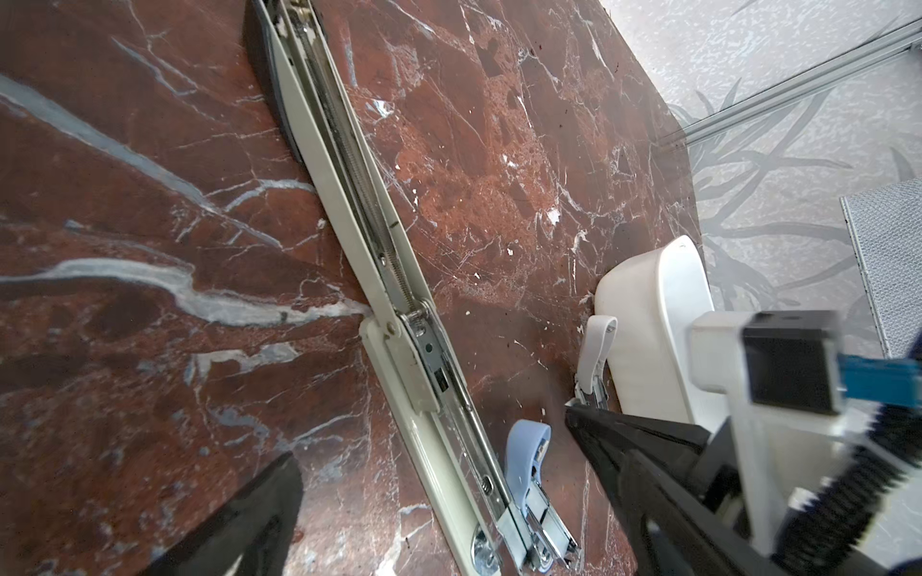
Input: If a radar at the camera scanned the scene, which of the small blue stapler located at (526, 448) or the small white stapler located at (596, 343) would give the shorter echo delay?
Output: the small blue stapler
Input: If this photo were flipped top-to-bottom, would the long cream stapler located at (359, 200) be to the right or left of the small white stapler located at (596, 343)?
Output: left
Input: Hauling the small white stapler located at (596, 343) over to the long cream stapler located at (359, 200), which side of the small white stapler located at (596, 343) is the leading side, right or left?
Output: left
Input: If you scatter-plot the objects' pixel coordinates on matplotlib's default y-up axes without inverting them, which of the long cream stapler located at (359, 200) or the small blue stapler located at (526, 448) is plotted higher?
Output: the small blue stapler
Input: To bring the camera into contact with one of the small white stapler located at (596, 343) or the small blue stapler located at (526, 448), which needs less travel?
Output: the small blue stapler
